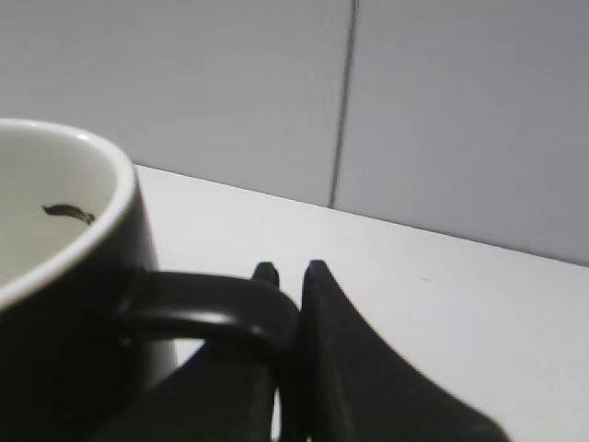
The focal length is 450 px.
Query: If you measured straight from point (560, 207) to point (105, 84) with a ruler, what would you get?
Result: 36.3 cm
Query: distance from camera to point (112, 370)?
Result: 7.3 cm
Query: Measure how far point (40, 401) and point (364, 249) are from each other.
Result: 26.8 cm
Query: Compared with point (552, 95), is point (40, 401) closer to the camera?
Result: Yes
Query: Distance from point (112, 370) to point (90, 406)?
Result: 0.6 cm
Query: In this picture, how far from the camera is point (364, 249)?
Result: 31.6 cm
